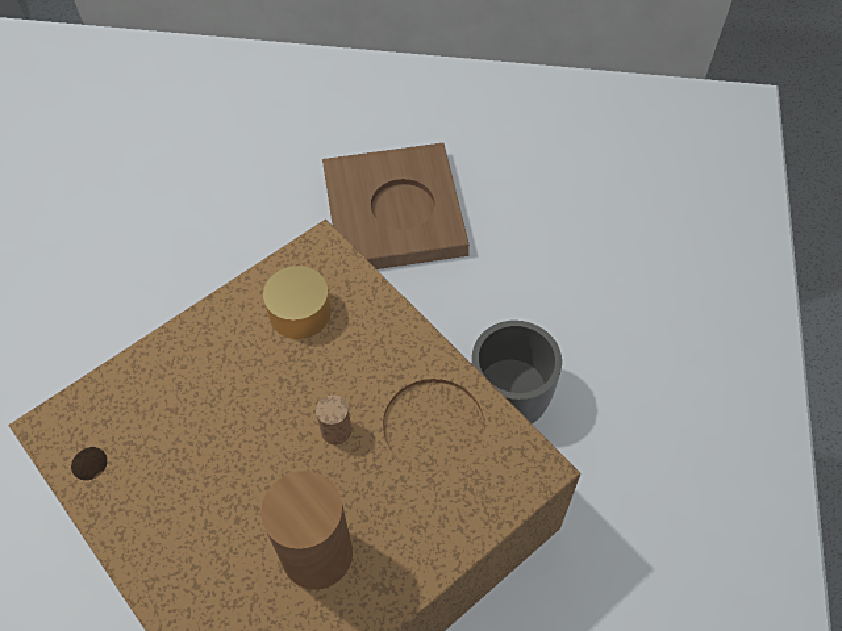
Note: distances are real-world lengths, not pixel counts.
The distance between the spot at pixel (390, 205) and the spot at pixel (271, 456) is 0.188 m.
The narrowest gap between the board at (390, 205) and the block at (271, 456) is 0.013 m.
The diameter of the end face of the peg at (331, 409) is 0.012 m.
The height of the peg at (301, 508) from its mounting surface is 0.049 m.
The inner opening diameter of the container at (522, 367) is 0.035 m.
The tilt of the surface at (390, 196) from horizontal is 1 degree.
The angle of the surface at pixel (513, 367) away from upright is 89 degrees.
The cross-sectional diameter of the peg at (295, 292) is 0.027 m.
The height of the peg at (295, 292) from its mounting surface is 0.016 m.
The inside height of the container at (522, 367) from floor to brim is 0.030 m.
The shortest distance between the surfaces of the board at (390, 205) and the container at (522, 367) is 0.065 m.
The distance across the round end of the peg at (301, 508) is 0.027 m.
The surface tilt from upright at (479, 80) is 90 degrees.
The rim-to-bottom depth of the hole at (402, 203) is 0.005 m.
